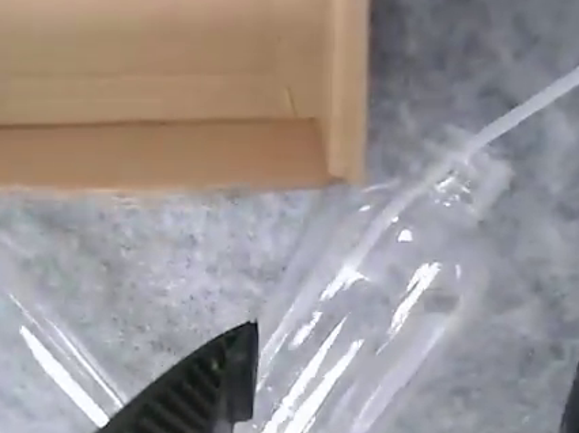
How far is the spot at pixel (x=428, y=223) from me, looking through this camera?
0.155 m

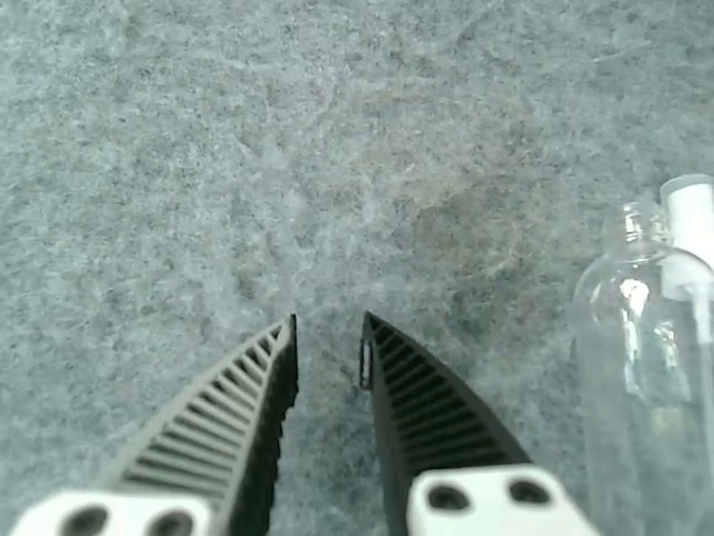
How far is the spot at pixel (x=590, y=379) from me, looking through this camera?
0.154 m

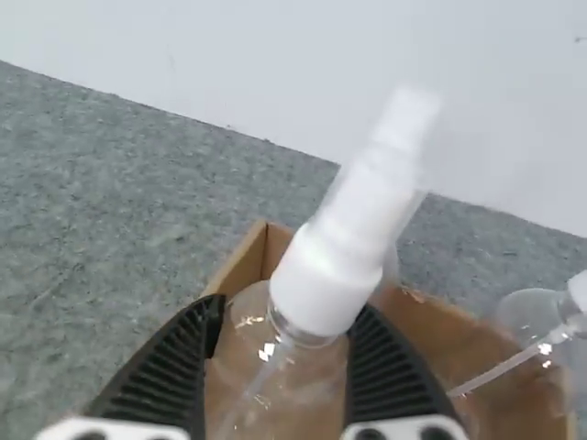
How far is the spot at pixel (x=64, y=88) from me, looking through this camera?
0.395 m

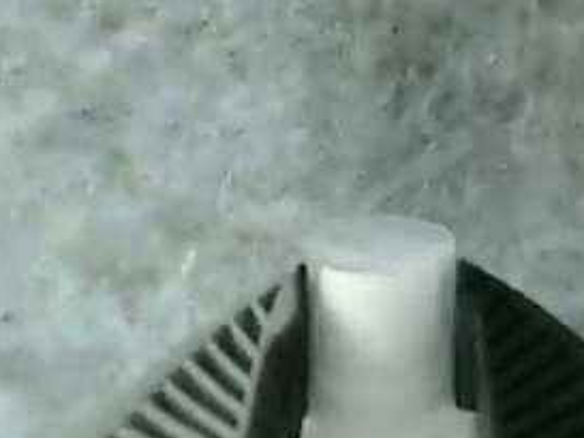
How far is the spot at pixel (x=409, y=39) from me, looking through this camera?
0.165 m

